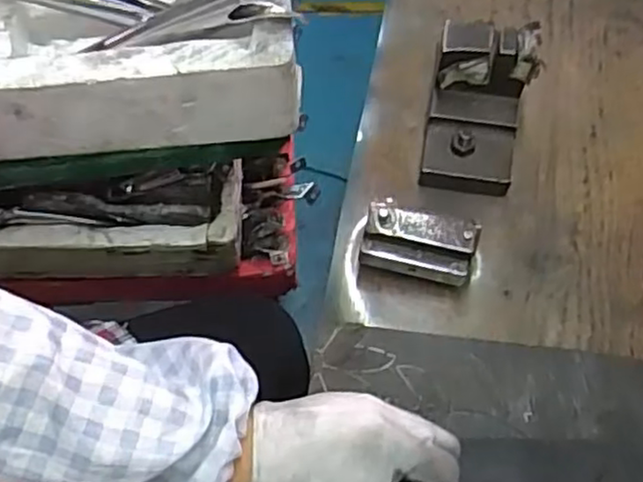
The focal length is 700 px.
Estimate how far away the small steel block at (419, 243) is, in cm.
45.9
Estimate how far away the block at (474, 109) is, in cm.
49.2
